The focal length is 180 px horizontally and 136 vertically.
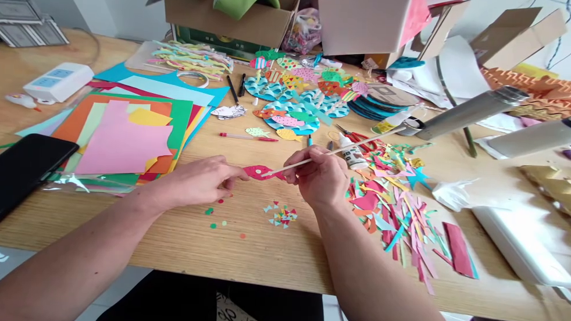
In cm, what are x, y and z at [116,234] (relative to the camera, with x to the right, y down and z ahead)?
(-16.6, 9.9, 15.3)

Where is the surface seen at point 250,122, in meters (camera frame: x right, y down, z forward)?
(-0.079, -0.113, 0.400)

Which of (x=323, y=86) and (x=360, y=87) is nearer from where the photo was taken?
(x=323, y=86)

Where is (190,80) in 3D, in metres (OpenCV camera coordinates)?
(-0.241, -0.273, 0.408)

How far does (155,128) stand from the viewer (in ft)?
0.947

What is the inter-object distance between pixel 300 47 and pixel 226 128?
501mm

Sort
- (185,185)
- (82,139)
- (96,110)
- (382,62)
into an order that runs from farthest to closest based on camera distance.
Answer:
(382,62)
(96,110)
(82,139)
(185,185)

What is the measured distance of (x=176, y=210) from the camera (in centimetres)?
24.5

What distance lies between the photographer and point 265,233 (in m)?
0.281

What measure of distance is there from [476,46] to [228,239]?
50.61 inches

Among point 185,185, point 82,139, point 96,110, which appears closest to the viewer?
point 185,185

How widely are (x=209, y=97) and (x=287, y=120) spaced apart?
0.640 ft

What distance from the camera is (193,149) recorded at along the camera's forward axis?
12.15 inches

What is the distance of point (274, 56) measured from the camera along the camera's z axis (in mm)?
460

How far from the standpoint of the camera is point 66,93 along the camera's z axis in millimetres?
254

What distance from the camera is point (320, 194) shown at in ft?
0.818

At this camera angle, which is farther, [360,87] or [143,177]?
[360,87]

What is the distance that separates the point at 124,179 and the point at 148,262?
5.83 inches

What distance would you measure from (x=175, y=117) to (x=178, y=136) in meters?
0.064

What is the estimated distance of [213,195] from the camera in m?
0.219

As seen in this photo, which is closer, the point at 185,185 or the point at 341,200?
the point at 185,185

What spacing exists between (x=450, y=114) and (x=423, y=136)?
0.282 ft

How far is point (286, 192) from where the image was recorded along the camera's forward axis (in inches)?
13.16
